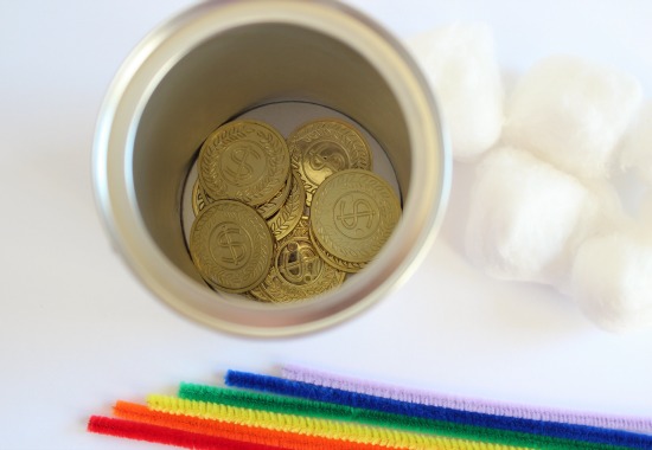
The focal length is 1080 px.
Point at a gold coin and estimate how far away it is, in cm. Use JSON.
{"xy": [298, 272], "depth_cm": 37.2}
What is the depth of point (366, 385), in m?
0.371
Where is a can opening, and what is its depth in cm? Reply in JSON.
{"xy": [242, 90], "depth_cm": 36.3}
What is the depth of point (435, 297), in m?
0.372
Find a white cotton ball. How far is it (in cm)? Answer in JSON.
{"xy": [531, 218], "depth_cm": 35.0}
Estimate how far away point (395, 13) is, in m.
0.379
